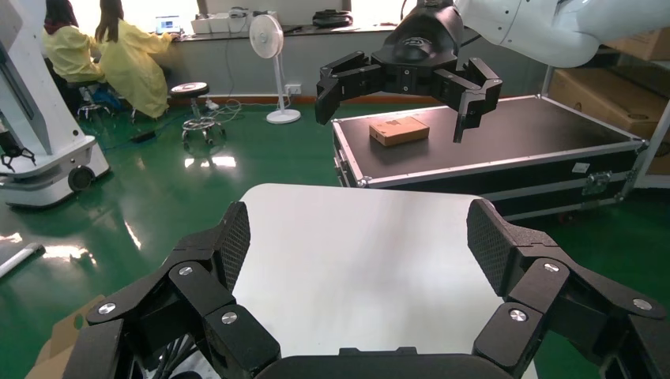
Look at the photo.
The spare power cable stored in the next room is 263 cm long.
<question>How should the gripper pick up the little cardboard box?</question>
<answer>Close the jaws gently on two opposite sides of it so the cardboard isn't crushed, then lift it straight up.</answer>
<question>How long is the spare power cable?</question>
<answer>The spare power cable is 263 cm long.</answer>
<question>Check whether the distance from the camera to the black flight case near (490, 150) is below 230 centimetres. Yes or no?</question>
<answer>Yes</answer>
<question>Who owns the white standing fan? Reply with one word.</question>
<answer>Unknown</answer>
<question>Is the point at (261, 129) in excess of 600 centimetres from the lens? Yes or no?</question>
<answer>No</answer>
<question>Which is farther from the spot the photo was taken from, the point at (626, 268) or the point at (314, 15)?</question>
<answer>The point at (314, 15)</answer>
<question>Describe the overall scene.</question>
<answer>This is an indoor workspace with a shiny green floor, robot equipment and a white tabletop in front of the camera's gripper. Another robot arm with a black gripper hangs near a large dark case with metal edges. In the background, two people in yellow sit by a counter near a standing fan.</answer>
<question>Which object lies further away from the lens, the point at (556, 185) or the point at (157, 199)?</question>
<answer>The point at (157, 199)</answer>
